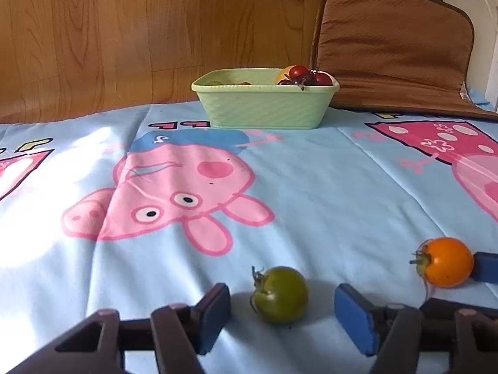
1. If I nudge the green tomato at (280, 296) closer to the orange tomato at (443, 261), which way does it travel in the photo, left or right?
right
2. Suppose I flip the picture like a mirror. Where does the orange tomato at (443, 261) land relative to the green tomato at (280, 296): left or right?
left
